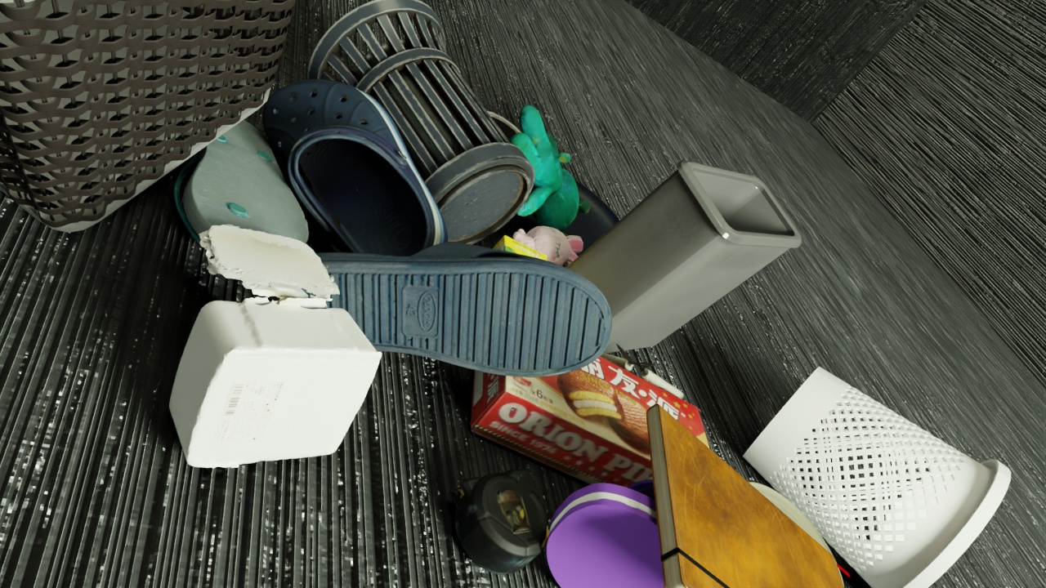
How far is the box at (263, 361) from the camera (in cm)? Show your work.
Edge pixels: (236, 226), (236, 467)
True span across the view ≈ 16.0 cm
Span in the image = 467 - 226 = 241 px
Focal length ≈ 750 px
Depth = focal length × true span / span in the image = 750 × 16.0 / 241 = 49.8 cm
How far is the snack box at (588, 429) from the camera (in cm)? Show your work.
Edge pixels: (474, 372), (706, 444)
True span across the view ≈ 22.4 cm
Span in the image = √((706 - 474)² + (444 - 372)²) = 243 px
Depth = focal length × true span / span in the image = 750 × 22.4 / 243 = 69.1 cm
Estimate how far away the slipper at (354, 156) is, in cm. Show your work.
Edge pixels: (305, 80), (396, 255)
True span across the view ≈ 17.8 cm
Span in the image = √((396 - 305)² + (255 - 80)²) = 197 px
Depth = focal length × true span / span in the image = 750 × 17.8 / 197 = 67.8 cm
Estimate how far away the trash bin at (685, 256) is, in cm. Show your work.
Edge pixels: (608, 349), (792, 222)
True span across the view ≈ 24.5 cm
Span in the image = √((792 - 608)² + (349 - 222)²) = 224 px
Depth = focal length × true span / span in the image = 750 × 24.5 / 224 = 82.0 cm
